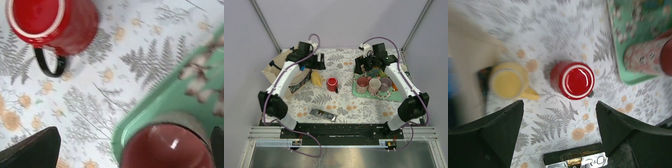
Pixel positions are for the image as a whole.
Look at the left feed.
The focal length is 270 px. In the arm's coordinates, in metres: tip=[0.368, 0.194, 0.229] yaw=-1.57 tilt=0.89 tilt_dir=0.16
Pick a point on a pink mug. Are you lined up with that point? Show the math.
Pink mug: pixel (167, 167)
Going straight down, the gripper lands at: (156, 121)
Error right in the image ≈ 0.007 m
Error up in the image ≈ -0.047 m
Image right, in the arm's axes = (cos(yaw), sin(yaw)) = (cos(-1.57), sin(-1.57)) = (0.001, -1.000)
Image up, in the arm's axes = (-sin(yaw), cos(yaw)) = (1.000, 0.001)
Move = error right × image right + error up × image up = 0.007 × (0.001, -1.000) + (-0.047) × (1.000, 0.001) = (-0.047, -0.007) m
Target = tip + move = (0.368, 0.194) + (-0.047, -0.007) = (0.321, 0.187) m
Distance to move = √((-0.047)² + (-0.007)²) = 0.048 m
Lined up (within 0.02 m)? 0.048 ≥ 0.02, so no
